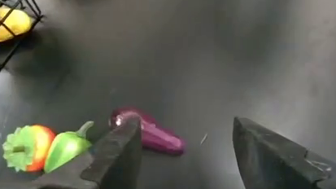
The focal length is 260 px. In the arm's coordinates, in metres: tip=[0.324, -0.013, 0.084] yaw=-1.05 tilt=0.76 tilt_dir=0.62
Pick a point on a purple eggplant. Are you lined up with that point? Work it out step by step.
Purple eggplant: at (149, 134)
Going straight down, the gripper lands at: (190, 156)
Error right in the image ~ -0.028 m
Error up in the image ~ 0.013 m
Image right, in the arm's axes = (cos(yaw), sin(yaw)) = (cos(-1.05), sin(-1.05)) = (0.498, -0.867)
Image up, in the arm's axes = (-sin(yaw), cos(yaw)) = (0.867, 0.498)
Move = error right * image right + error up * image up = -0.028 * (0.498, -0.867) + 0.013 * (0.867, 0.498) = (-0.003, 0.031) m
Goal = tip + move = (0.324, -0.013) + (-0.003, 0.031) = (0.321, 0.018) m
Distance to move = sqrt((-0.003)**2 + 0.031**2) = 0.031 m
Lined up (within 0.02 m)? 0.031 >= 0.02, so no
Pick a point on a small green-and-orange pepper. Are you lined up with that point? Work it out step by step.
Small green-and-orange pepper: at (45, 148)
Going straight down, the gripper lands at: (190, 156)
Error right in the image ~ -0.101 m
Error up in the image ~ 0.004 m
Image right, in the arm's axes = (cos(yaw), sin(yaw)) = (cos(-1.05), sin(-1.05)) = (0.498, -0.867)
Image up, in the arm's axes = (-sin(yaw), cos(yaw)) = (0.867, 0.498)
Move = error right * image right + error up * image up = -0.101 * (0.498, -0.867) + 0.004 * (0.867, 0.498) = (-0.047, 0.090) m
Goal = tip + move = (0.324, -0.013) + (-0.047, 0.090) = (0.277, 0.077) m
Distance to move = sqrt((-0.047)**2 + 0.090**2) = 0.102 m
Lined up (within 0.02 m)? 0.102 >= 0.02, so no
